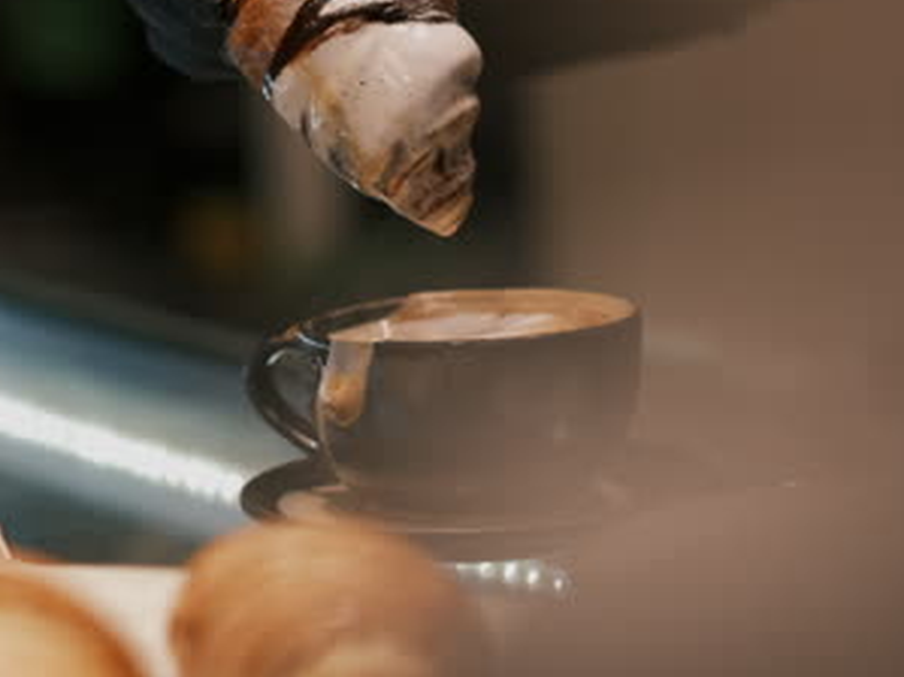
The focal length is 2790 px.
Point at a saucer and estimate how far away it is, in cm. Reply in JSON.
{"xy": [427, 530], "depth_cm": 82.4}
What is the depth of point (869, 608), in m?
0.73
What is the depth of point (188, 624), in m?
0.72
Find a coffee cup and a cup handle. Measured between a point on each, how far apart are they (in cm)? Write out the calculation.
Coffee cup: at (458, 397), depth ≈ 82.6 cm
Cup handle: at (270, 391), depth ≈ 89.1 cm
Offset in the image plane ≈ 6.2 cm
Depth offset = 89.1 - 82.6 = 6.5 cm
Straight-line distance = √(offset in the image plane² + depth offset²) = √(6.2² + 6.5²) = 9.0 cm
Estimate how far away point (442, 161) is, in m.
0.79
